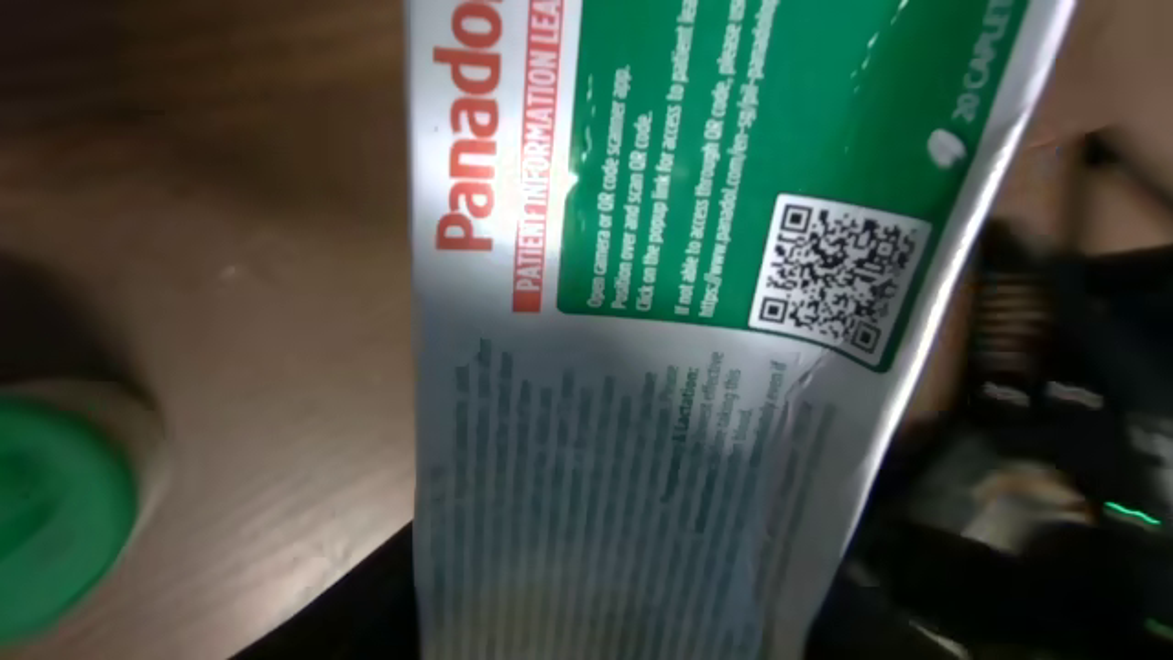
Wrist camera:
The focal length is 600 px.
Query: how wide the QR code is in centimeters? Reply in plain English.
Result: It measures about 1.3 centimeters.
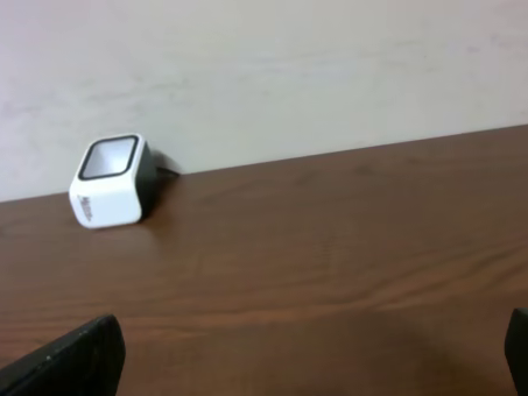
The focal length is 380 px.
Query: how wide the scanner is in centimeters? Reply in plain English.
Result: It measures about 11.9 centimeters.
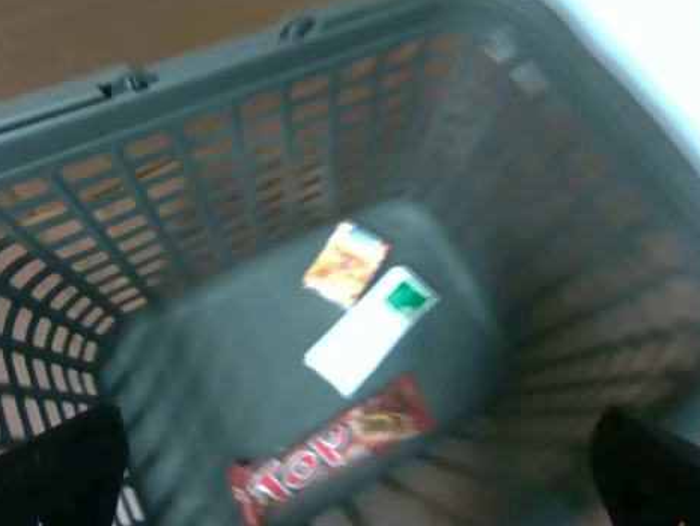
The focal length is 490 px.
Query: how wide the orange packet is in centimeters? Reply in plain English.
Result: It measures about 5.4 centimeters.
